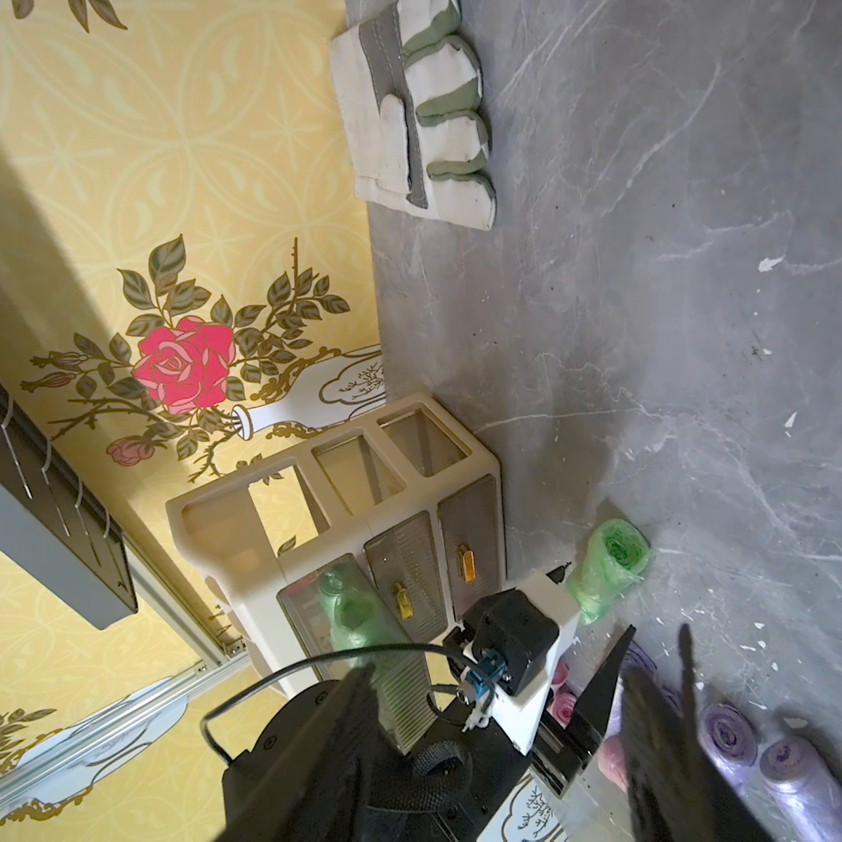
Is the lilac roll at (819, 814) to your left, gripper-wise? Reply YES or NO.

NO

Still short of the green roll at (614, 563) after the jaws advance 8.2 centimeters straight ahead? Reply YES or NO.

YES

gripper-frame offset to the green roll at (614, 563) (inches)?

right 3.3, down 5.3 and forward 7.3

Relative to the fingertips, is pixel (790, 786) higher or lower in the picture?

lower

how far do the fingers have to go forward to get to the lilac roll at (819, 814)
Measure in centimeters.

7.9

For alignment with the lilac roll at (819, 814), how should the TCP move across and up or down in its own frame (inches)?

right 7.0 and down 8.0

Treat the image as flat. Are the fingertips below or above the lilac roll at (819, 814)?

above

